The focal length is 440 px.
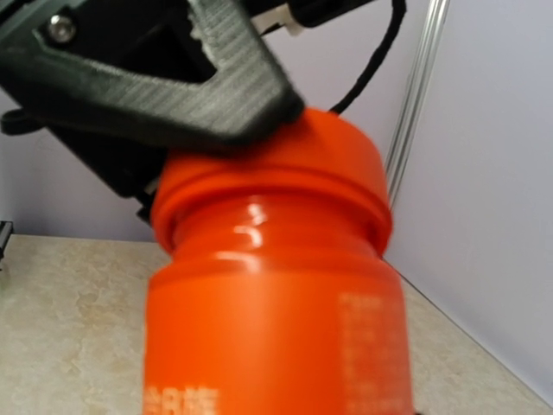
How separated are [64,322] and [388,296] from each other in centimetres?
52.0

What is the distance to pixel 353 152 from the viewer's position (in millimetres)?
78

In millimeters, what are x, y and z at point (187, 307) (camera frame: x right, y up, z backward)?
(-13, -15, -64)

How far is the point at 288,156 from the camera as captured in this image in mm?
71

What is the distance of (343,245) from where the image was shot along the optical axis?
69 mm

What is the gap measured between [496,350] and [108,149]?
721mm

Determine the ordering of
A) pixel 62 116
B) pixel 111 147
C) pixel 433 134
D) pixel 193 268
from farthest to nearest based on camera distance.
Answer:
pixel 433 134 > pixel 111 147 > pixel 62 116 > pixel 193 268

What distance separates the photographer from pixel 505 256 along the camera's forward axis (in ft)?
2.195

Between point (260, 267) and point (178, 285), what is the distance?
0.014m

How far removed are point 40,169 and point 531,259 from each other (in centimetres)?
81.0

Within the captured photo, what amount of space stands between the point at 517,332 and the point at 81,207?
2.482 ft

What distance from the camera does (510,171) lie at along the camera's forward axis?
2.207ft

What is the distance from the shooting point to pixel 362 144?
81 millimetres

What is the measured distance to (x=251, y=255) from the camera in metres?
0.064

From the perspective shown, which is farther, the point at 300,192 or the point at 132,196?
the point at 132,196

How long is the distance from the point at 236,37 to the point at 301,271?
0.046 m

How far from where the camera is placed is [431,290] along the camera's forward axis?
2.690ft

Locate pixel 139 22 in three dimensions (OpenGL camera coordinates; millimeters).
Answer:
(-34, 48, -105)

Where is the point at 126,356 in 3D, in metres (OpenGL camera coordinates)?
(-0.164, -0.167, -0.468)

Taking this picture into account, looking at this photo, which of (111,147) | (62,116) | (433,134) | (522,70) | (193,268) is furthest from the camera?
(433,134)

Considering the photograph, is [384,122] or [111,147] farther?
[384,122]

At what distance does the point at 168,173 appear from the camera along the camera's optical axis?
0.084 metres

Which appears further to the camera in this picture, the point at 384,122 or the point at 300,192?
the point at 384,122
